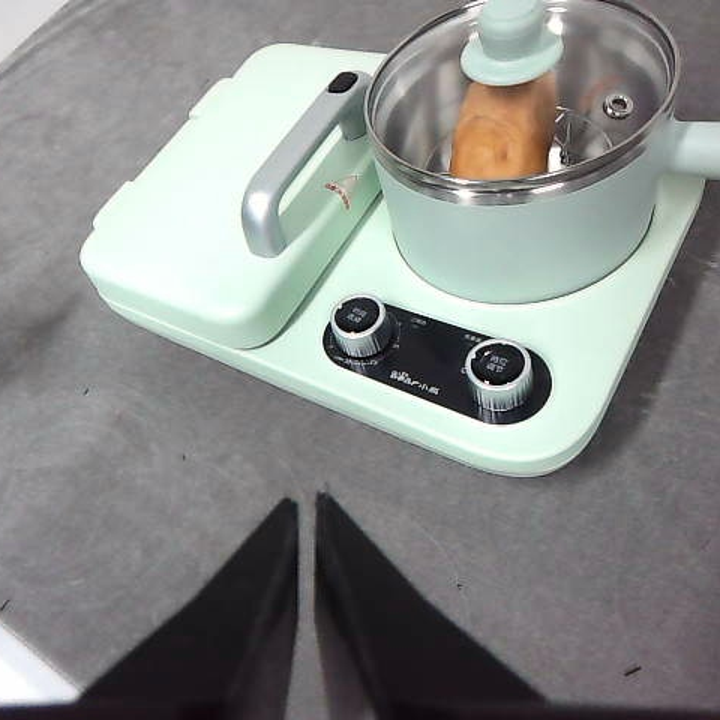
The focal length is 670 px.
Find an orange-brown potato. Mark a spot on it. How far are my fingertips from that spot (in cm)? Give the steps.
Where the fingertips would meet: pixel (308, 520), depth ≈ 12.3 cm
Orange-brown potato: pixel (506, 123), depth ≈ 35.3 cm
Forward = object depth − fingertip depth = 35.3 − 12.3 = 23.0 cm
Right of the fingertips ≈ 10.4 cm
Down from the fingertips ≈ -15.1 cm
Total distance = √(forward² + right² + down²) = √(23.0² + 10.4² + (-15.1)²) = 29.4 cm
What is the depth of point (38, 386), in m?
0.54
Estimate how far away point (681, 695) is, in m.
0.31
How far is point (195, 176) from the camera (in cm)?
48.1
